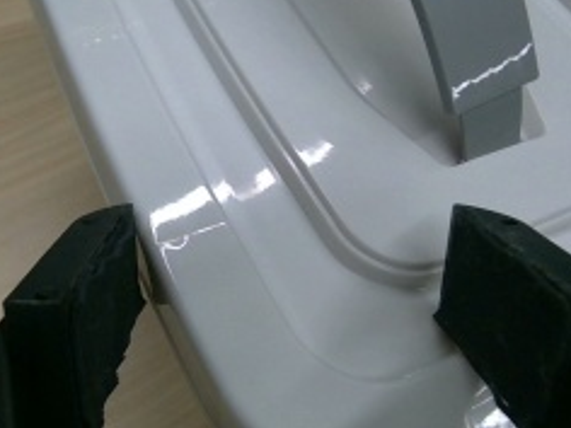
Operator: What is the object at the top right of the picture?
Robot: It is a grey handle or latch-like piece attached to the white surface.
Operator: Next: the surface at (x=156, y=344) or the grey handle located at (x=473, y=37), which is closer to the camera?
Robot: the grey handle located at (x=473, y=37)
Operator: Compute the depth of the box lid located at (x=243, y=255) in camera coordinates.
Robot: 10.3 centimetres
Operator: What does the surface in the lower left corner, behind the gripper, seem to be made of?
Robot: Wood or wood-look laminate
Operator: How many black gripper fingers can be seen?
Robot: Two
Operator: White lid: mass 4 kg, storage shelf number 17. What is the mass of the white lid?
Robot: 4 kg
